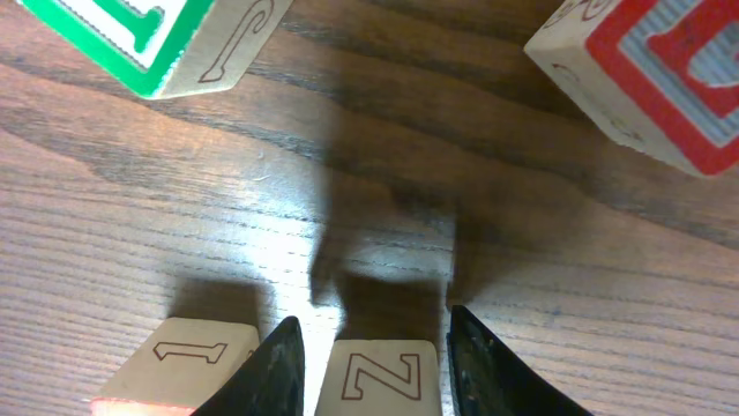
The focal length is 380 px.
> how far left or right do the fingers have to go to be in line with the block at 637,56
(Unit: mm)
Looks like 38 mm to the right.
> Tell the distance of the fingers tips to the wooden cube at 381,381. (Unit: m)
approx 0.010 m
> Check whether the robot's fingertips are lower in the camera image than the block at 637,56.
Yes.
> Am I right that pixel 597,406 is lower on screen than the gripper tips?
Yes.
